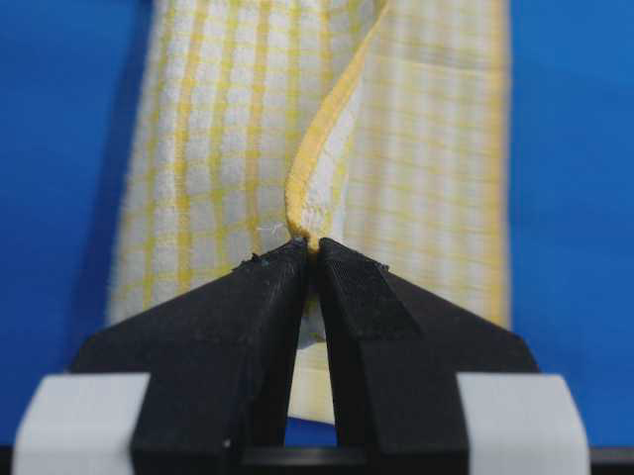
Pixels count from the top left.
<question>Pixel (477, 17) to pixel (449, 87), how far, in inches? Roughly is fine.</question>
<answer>I get 2 inches.</answer>
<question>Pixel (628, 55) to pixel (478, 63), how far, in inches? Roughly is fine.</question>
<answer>I get 3 inches.</answer>
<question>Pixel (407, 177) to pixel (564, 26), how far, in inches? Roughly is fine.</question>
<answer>I get 5 inches.</answer>
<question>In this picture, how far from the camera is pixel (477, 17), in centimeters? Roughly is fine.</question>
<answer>It's roughly 31 centimeters from the lens.</answer>
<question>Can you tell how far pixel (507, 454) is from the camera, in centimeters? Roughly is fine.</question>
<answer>Roughly 6 centimeters.</answer>
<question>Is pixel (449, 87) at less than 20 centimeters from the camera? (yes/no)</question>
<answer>No.</answer>
